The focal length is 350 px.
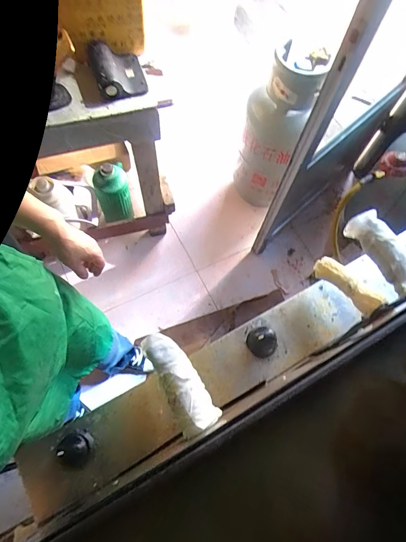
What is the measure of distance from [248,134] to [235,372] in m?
1.085

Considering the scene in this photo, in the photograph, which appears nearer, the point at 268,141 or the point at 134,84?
the point at 134,84

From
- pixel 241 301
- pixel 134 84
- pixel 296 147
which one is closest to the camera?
pixel 134 84

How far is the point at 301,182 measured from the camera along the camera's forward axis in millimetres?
1647

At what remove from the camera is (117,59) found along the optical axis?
3.124 ft

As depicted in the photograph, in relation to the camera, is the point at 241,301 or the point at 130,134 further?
the point at 241,301

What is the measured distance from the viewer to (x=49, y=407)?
0.695 m

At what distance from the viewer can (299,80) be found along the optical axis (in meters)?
1.116

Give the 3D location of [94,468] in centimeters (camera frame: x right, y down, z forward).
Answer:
(-16.1, 29.4, 52.0)

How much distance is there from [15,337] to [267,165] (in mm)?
1268

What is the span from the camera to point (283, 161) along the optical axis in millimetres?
1298

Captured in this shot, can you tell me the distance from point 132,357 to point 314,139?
957 mm

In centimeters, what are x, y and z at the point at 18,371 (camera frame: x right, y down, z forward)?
(-16.3, 8.9, 30.9)

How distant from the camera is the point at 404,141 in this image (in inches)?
51.12

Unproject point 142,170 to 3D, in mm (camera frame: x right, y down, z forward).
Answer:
(-204, -337, 1171)

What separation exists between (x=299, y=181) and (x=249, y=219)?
11.66 inches

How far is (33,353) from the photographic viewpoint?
0.324 m

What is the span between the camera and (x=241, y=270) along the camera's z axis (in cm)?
157.2

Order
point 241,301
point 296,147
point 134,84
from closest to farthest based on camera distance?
1. point 134,84
2. point 296,147
3. point 241,301

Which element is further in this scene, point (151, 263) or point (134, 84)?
point (151, 263)

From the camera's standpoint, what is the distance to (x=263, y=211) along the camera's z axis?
166.3 centimetres

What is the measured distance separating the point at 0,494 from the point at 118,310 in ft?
2.405

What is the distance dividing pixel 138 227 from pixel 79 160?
0.423 metres
